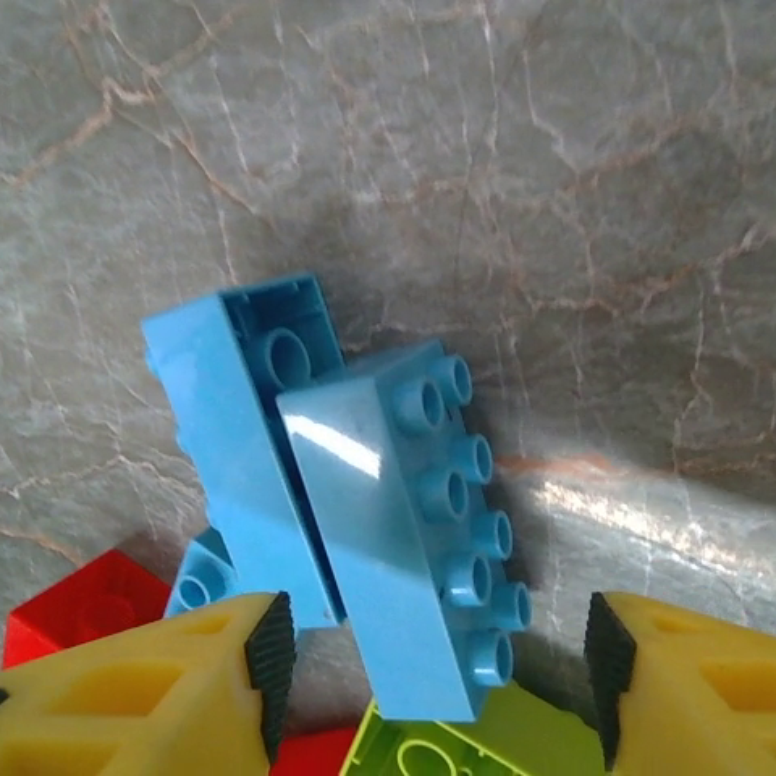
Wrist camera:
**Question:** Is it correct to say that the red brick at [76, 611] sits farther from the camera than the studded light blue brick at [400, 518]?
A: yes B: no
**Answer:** A

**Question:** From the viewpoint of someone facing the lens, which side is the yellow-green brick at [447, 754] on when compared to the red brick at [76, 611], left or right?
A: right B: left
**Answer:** B

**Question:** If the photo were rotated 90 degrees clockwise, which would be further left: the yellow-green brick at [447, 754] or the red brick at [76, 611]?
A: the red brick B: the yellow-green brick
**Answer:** B

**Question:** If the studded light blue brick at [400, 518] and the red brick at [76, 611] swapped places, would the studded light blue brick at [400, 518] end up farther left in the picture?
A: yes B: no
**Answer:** A

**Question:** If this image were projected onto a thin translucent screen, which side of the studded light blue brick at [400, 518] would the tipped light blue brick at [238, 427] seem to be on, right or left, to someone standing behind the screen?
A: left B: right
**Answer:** B

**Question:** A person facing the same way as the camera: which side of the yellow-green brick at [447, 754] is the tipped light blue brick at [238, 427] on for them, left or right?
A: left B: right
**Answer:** A

